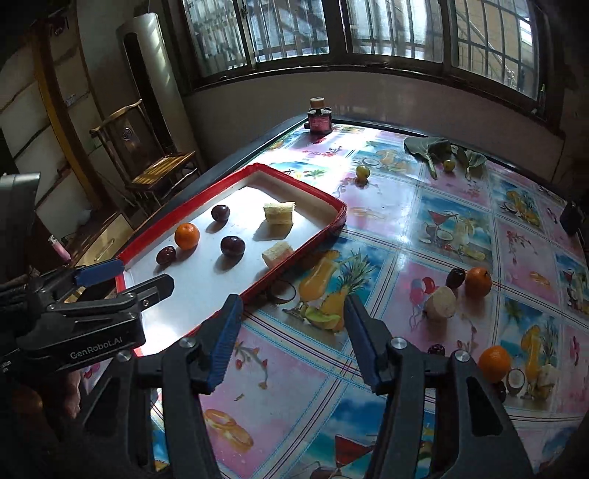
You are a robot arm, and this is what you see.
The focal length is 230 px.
- How do the spot at pixel (232, 308) and the tablecloth located at (405, 228) compare, which is closer to the camera?
(A) the tablecloth located at (405, 228)
(B) the spot at pixel (232, 308)
- B
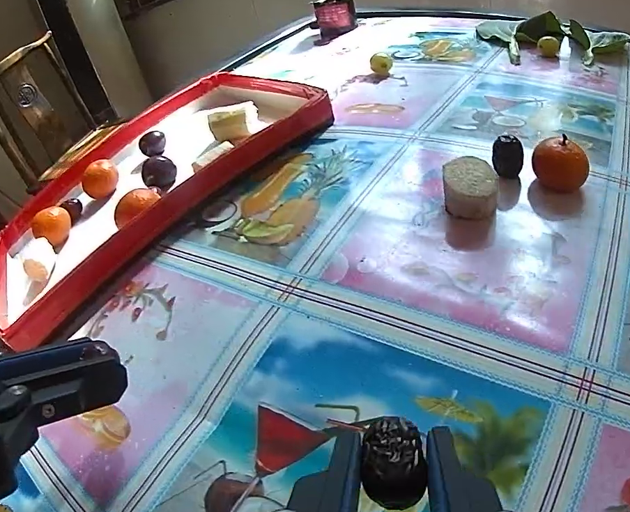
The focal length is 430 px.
- How do the dark plum located at (507, 156) and the small bottle located at (334, 12) compare, which is closer to the camera?
(A) the small bottle
(B) the dark plum
- B
